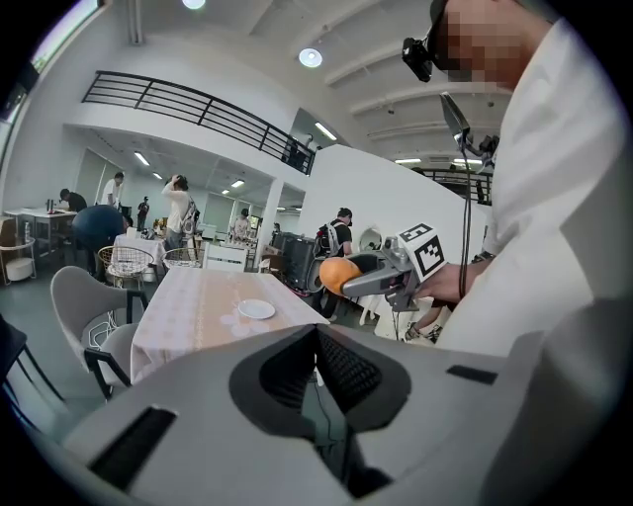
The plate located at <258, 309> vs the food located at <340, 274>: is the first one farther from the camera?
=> Yes
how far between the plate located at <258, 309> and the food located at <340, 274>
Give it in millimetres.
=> 501mm
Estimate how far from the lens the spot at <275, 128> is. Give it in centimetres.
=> 303.9cm
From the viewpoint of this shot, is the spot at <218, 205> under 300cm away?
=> No
